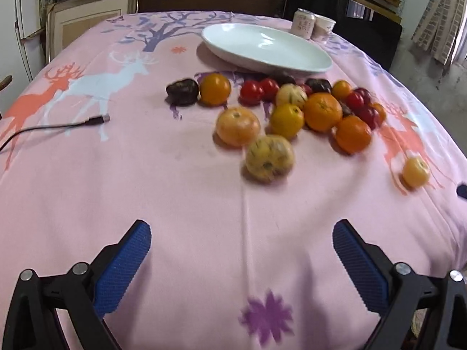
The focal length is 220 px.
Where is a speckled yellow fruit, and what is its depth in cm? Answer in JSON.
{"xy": [269, 159], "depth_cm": 17.6}
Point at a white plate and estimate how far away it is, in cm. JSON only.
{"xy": [269, 51], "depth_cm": 42.0}
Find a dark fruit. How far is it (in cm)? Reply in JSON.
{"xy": [183, 91], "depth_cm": 24.5}
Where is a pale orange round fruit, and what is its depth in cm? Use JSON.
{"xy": [323, 111], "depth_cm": 23.7}
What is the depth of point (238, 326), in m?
0.104
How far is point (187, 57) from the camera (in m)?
0.352
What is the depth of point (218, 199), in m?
0.174
